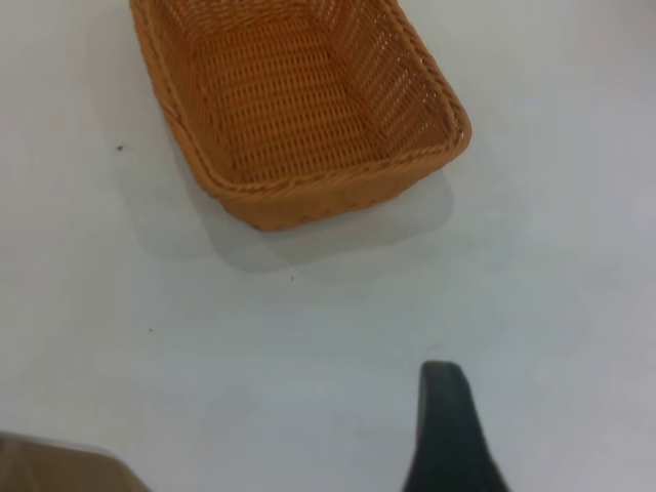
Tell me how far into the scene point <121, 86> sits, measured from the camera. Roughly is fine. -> roughly 55 cm
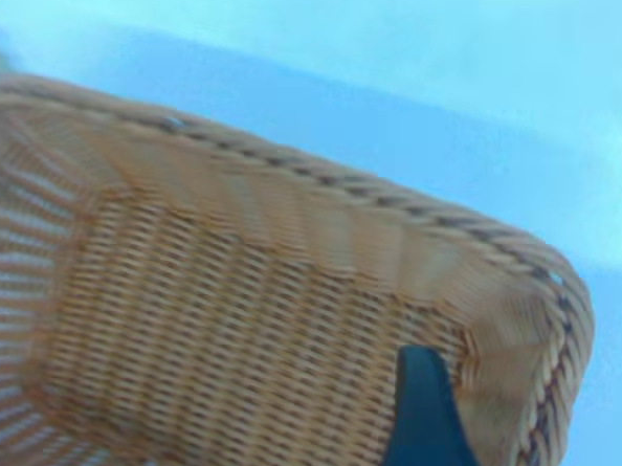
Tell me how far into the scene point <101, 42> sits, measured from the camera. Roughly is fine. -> roughly 39 cm
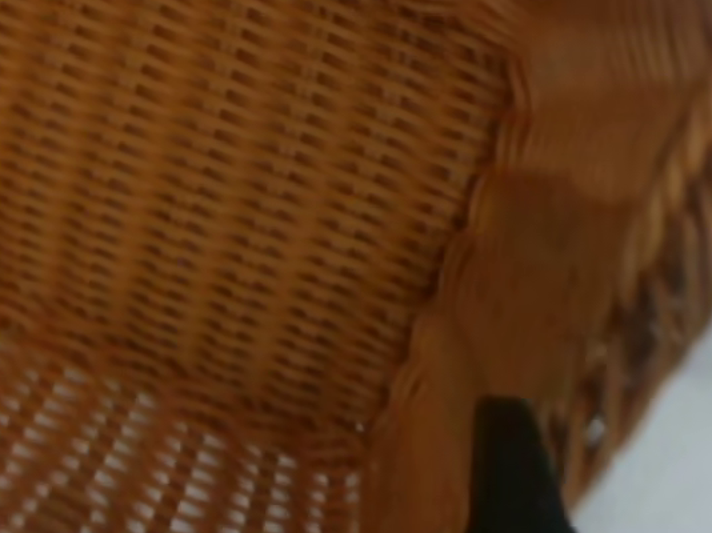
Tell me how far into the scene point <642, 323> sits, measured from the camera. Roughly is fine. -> roughly 14 cm
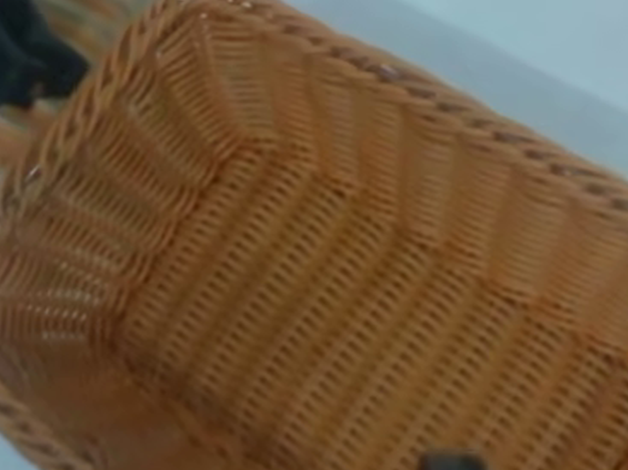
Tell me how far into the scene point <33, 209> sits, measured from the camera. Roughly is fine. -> roughly 42 cm
